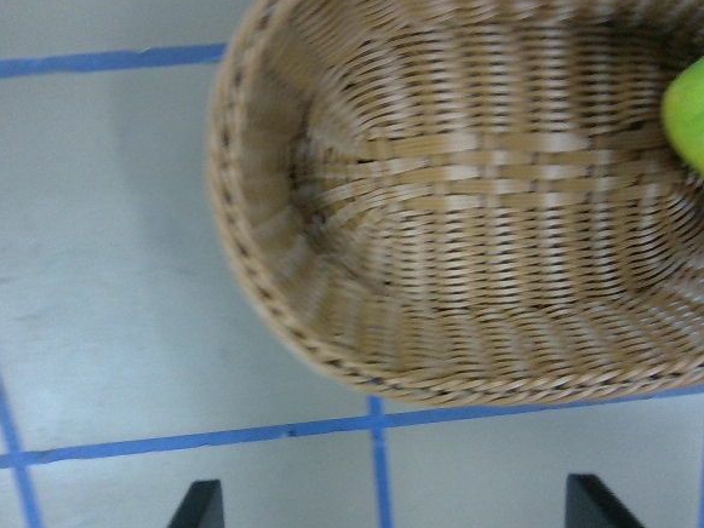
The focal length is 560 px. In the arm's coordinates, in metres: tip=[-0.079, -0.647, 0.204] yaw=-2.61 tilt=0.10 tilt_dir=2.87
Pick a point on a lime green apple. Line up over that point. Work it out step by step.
Lime green apple: at (698, 105)
Where the gripper would land: (356, 355)
Error right in the picture ≈ 0.176 m
Error up in the picture ≈ 0.122 m
Picture right, in the arm's axes = (cos(yaw), sin(yaw)) = (cos(-2.61), sin(-2.61)) = (-0.862, -0.507)
Picture up, in the arm's axes = (-sin(yaw), cos(yaw)) = (0.507, -0.862)
Move = error right · picture right + error up · picture up = 0.176 · (-0.862, -0.507) + 0.122 · (0.507, -0.862) = (-0.090, -0.194) m
Goal = tip + move = (-0.079, -0.647) + (-0.090, -0.194) = (-0.169, -0.841) m
Distance to move = √((-0.090)² + (-0.194)²) = 0.214 m
Lined up already (within 0.02 m)? 0.214 ≥ 0.02, so no
